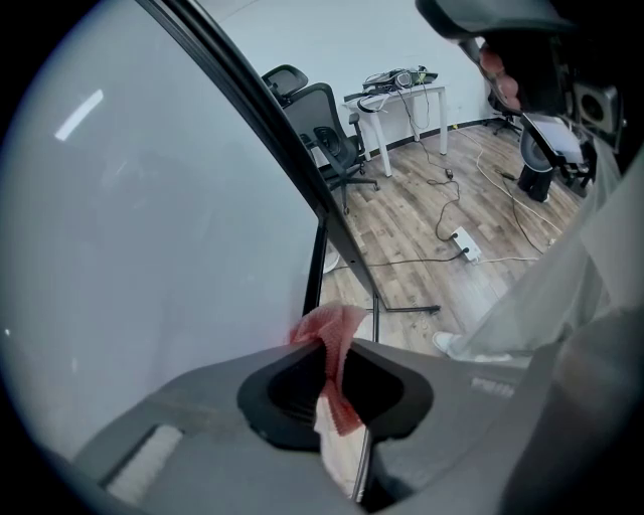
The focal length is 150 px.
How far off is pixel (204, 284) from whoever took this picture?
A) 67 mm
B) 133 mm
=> A)
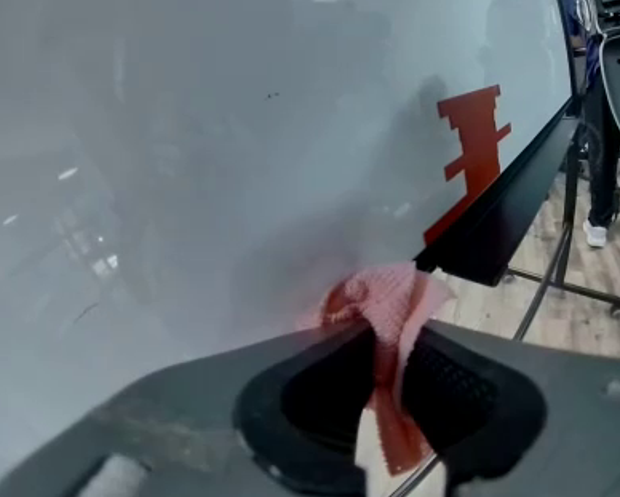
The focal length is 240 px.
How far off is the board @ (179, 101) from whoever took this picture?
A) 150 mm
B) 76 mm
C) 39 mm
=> B)
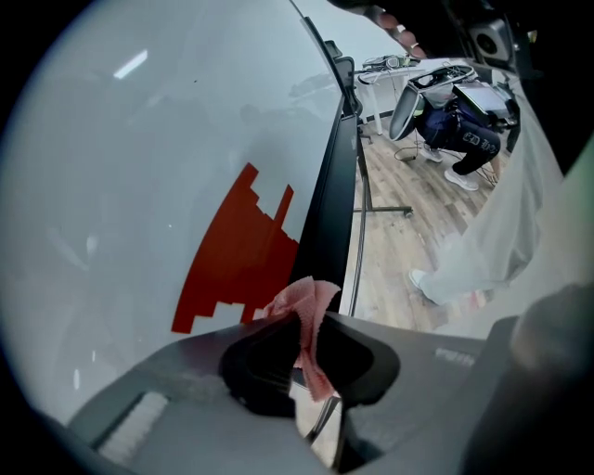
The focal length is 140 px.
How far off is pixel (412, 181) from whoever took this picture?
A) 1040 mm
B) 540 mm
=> A)
